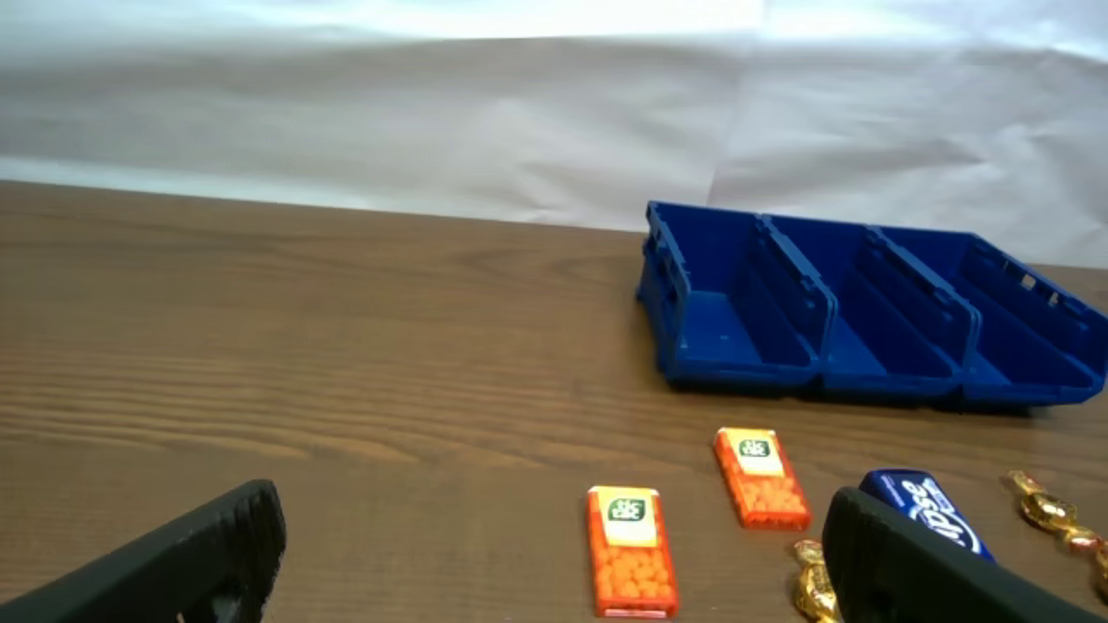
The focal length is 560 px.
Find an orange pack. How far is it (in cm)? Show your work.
Pixel: (632, 563)
Opposite edges: (593, 555), (668, 548)
Size in the image = √((668 - 593)² + (555 - 548)²) = 75 px
True size ≈ 3.8 cm
Depth = focal length × true size / size in the image = 560 × 3.8 / 75 = 28.4 cm
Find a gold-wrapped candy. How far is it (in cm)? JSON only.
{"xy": [809, 551], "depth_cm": 29.1}
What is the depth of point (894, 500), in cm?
29.8
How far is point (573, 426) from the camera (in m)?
0.357
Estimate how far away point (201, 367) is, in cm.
36.6
